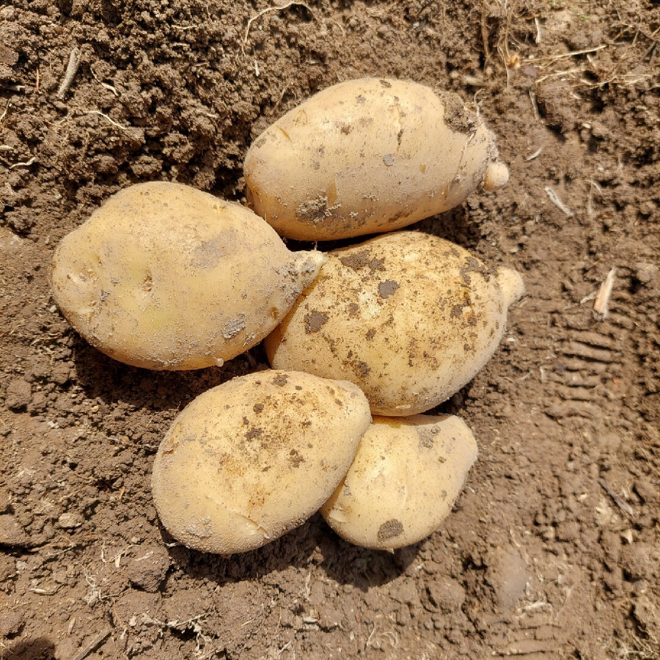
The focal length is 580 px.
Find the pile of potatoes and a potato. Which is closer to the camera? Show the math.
Pile of potatoes: pixel (305, 319), depth ~ 24.4 cm
Potato: pixel (175, 277), depth ~ 20.9 cm
Compare the depths: 20.9 < 24.4
Closer: potato
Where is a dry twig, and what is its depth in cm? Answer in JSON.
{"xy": [70, 72], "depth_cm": 21.7}
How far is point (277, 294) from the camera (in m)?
0.230
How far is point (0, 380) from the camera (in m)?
0.222
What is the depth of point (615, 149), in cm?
29.5
